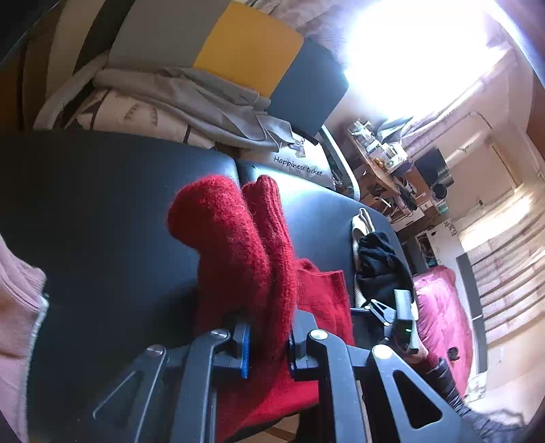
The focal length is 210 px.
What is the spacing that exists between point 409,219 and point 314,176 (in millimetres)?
1786

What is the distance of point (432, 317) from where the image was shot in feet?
2.991

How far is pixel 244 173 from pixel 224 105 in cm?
40.7

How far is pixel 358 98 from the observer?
45.04 inches

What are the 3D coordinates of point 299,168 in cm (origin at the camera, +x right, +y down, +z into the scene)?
(13.8, -29.6, 87.0)

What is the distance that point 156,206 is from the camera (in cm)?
31.6

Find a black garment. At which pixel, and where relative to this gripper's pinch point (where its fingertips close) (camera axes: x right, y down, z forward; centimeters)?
[378, 266], offset (30.1, 4.4, 38.1)

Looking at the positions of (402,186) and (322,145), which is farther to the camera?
(402,186)

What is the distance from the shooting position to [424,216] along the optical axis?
2.118m

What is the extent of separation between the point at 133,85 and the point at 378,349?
0.825 metres

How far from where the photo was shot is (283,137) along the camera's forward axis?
2.612ft

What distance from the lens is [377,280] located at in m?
0.499

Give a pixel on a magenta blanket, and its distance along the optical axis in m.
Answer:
[439, 306], 1.009 m

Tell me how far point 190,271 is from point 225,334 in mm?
247

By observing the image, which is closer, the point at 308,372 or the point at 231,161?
the point at 308,372

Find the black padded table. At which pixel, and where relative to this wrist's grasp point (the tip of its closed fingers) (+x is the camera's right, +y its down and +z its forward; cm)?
(102, 222), offset (-25.3, -5.8, 11.7)

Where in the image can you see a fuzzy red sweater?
(238, 245)

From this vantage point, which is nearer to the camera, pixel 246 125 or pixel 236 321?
pixel 236 321

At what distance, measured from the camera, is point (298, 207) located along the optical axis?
537 mm

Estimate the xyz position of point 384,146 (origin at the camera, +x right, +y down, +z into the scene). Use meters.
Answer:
(0.882, -0.692, 1.315)

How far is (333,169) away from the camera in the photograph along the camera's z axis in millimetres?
1021

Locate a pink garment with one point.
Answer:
(17, 306)
